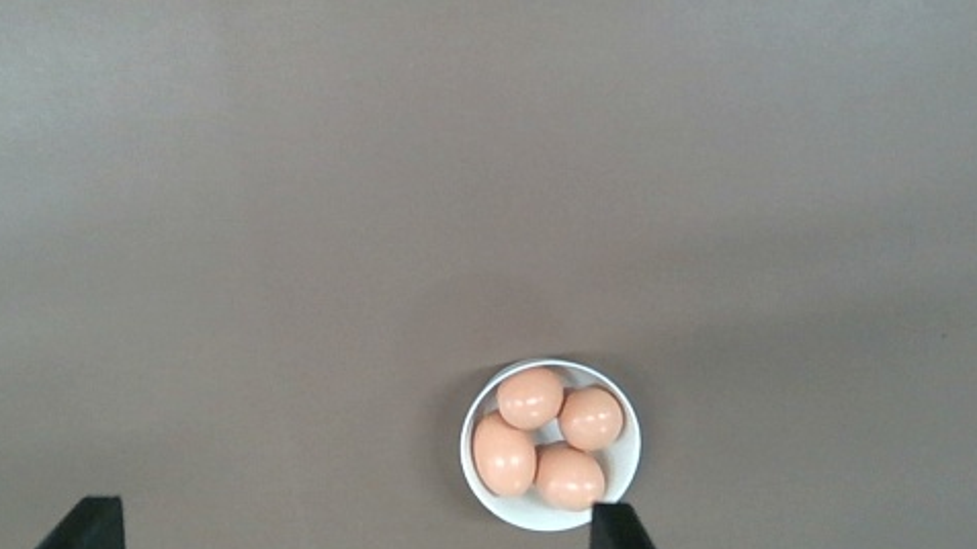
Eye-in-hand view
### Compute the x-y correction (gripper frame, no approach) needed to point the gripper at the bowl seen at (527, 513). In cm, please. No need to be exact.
9 centimeters to the right, 17 centimeters down

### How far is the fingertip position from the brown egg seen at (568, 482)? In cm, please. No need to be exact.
38 centimeters

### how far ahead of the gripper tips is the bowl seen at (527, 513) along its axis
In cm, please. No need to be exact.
35 centimeters

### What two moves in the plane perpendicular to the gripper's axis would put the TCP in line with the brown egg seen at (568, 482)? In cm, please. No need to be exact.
11 centimeters to the right, 14 centimeters down

